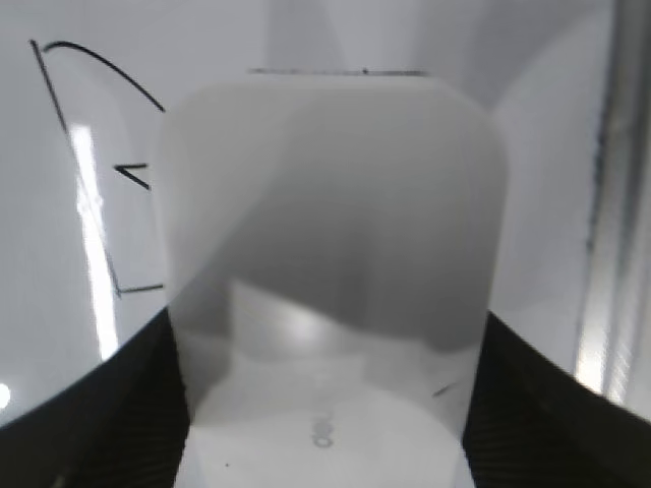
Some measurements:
Need depth of the eraser located at 326,225 from the camera. Answer in cm.
Answer:
9.0 cm
I need the actual distance from the eraser located at 326,225 to pixel 616,365, not the on-screen one. Answer in cm.
Answer:
15.4 cm
the depth at pixel 616,365 (cm)?
Answer:
18.7 cm
Find the distance between pixel 169,99 and the camera. Answer in cm.
Answer:
17.5 cm
How far does pixel 44,66 lie from the point of view of this shot (cm)?
Answer:
17.7 cm
Is pixel 41,56 more than 10 cm from where the picture was taken? Write 1 for yes and 0 for no.
Answer:
1
